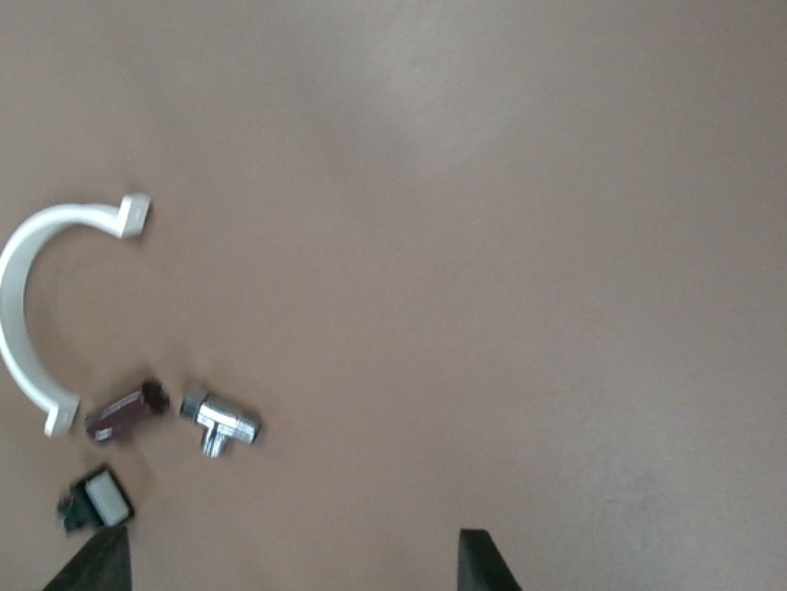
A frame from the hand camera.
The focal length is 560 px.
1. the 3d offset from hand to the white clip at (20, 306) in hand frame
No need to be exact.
Left by 9 inches, up by 3 inches, forward by 11 inches
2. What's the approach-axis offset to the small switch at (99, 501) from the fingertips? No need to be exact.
10 inches
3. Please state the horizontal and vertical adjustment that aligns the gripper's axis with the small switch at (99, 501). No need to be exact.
Left by 7 inches, down by 3 inches
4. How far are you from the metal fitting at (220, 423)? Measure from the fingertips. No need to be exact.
10 inches
